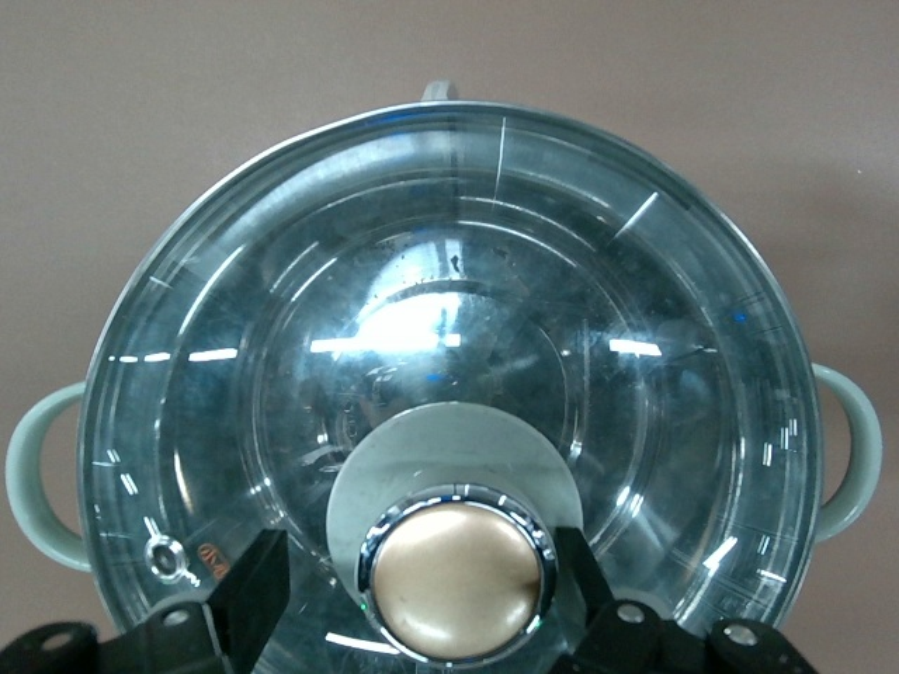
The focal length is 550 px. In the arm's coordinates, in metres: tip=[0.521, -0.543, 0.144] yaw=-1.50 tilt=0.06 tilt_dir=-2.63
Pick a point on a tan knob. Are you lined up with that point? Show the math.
Tan knob: pixel (453, 584)
Where the gripper would land: (419, 548)
Gap right in the image ≈ 0.010 m
Gap up in the image ≈ 0.012 m, ignoring height (the point only appears below the landing spot because of the viewpoint)
Image right, in the arm's axes = (cos(yaw), sin(yaw)) = (cos(-1.50), sin(-1.50)) = (0.071, -0.997)
Image up, in the arm's axes = (-sin(yaw), cos(yaw)) = (0.997, 0.071)
Move = gap right × image right + gap up × image up = 0.010 × (0.071, -0.997) + 0.012 × (0.997, 0.071) = (0.013, -0.009) m
Target = tip + move = (0.521, -0.543) + (0.013, -0.009) = (0.534, -0.552) m
Distance to move = √(0.013² + (-0.009)²) = 0.016 m
Lined up (within 0.02 m)? 0.016 < 0.02, so yes
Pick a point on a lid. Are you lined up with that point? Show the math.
Lid: pixel (450, 311)
Where the gripper would land: (419, 548)
Gap right in the image ≈ 0.012 m
Gap up in the image ≈ 0.068 m
Image right, in the arm's axes = (cos(yaw), sin(yaw)) = (cos(-1.50), sin(-1.50)) = (0.071, -0.997)
Image up, in the arm's axes = (-sin(yaw), cos(yaw)) = (0.997, 0.071)
Move = gap right × image right + gap up × image up = 0.012 × (0.071, -0.997) + 0.068 × (0.997, 0.071) = (0.069, -0.007) m
Target = tip + move = (0.521, -0.543) + (0.069, -0.007) = (0.590, -0.550) m
Distance to move = √(0.069² + (-0.007)²) = 0.069 m
Lined up (within 0.02 m)? 0.069 ≥ 0.02, so no
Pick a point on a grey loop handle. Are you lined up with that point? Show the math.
Grey loop handle: pixel (28, 479)
Where the gripper would land: (419, 548)
Gap right in the image ≈ -0.141 m
Gap up in the image ≈ 0.011 m
Image right, in the arm's axes = (cos(yaw), sin(yaw)) = (cos(-1.50), sin(-1.50)) = (0.071, -0.997)
Image up, in the arm's axes = (-sin(yaw), cos(yaw)) = (0.997, 0.071)
Move = gap right × image right + gap up × image up = -0.141 × (0.071, -0.997) + 0.011 × (0.997, 0.071) = (0.001, 0.141) m
Target = tip + move = (0.521, -0.543) + (0.001, 0.141) = (0.522, -0.402) m
Distance to move = √(0.001² + 0.141²) = 0.141 m
Lined up (within 0.02 m)? 0.141 ≥ 0.02, so no
